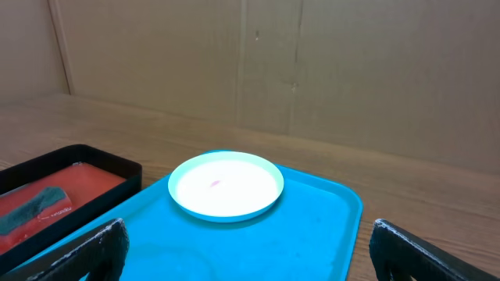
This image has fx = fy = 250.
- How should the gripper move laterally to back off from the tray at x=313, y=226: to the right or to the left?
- left
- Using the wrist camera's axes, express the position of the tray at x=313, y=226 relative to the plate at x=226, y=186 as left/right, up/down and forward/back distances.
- right 12.6 cm, down 4.3 cm and back 7.5 cm
